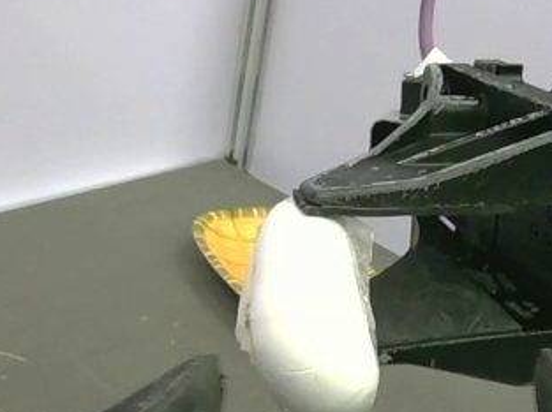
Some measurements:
Input: Range to point (x=256, y=62)?
[A] 975 mm
[B] 466 mm
Output: [A] 975 mm
Input: At what distance from the camera does point (x=136, y=198) appear?
[A] 840 mm
[B] 1310 mm
Output: [A] 840 mm
Input: closest to cam between point (x=18, y=351) and point (x=30, y=257)?
[A] point (x=18, y=351)
[B] point (x=30, y=257)
Output: [A] point (x=18, y=351)
Input: what is distance of point (x=189, y=29) to the camera
[A] 1328 mm
[B] 1964 mm
[C] 898 mm
[D] 607 mm
Output: [C] 898 mm
Input: What's the range from the camera to point (x=134, y=150)?
[A] 198 mm
[B] 423 mm
[C] 903 mm
[D] 1926 mm
Output: [C] 903 mm
Input: Find the depth of point (x=357, y=16).
[A] 1321 mm
[B] 863 mm
[C] 2023 mm
Output: [B] 863 mm
